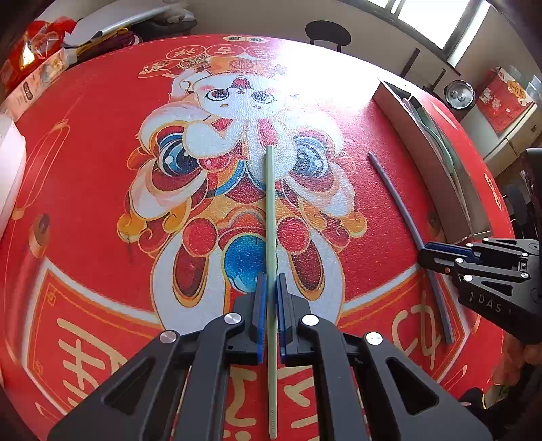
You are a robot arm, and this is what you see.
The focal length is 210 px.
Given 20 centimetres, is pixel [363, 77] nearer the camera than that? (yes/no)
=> no
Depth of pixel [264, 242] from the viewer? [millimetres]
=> Pixel [264, 242] sits about 142 millimetres away.
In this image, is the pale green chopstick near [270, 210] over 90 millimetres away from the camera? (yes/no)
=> yes
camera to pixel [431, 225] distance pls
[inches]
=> Somewhere near 7.2 inches.
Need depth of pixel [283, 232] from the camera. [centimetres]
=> Estimated at 14.7 centimetres.
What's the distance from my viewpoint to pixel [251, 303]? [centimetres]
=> It's about 9.4 centimetres away.
